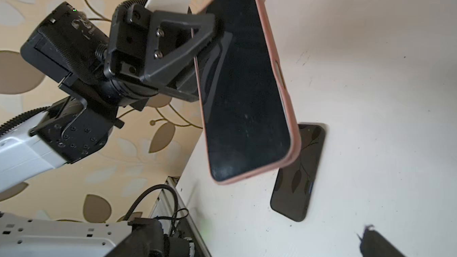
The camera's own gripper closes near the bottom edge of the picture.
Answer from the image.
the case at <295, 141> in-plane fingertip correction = right by 2.7 cm and up by 1.1 cm
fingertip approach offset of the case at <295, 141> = 5.6 cm
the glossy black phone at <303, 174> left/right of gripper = right
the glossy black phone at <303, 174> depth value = 37.4 cm
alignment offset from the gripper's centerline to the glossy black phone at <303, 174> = right by 8.7 cm and down by 16.2 cm
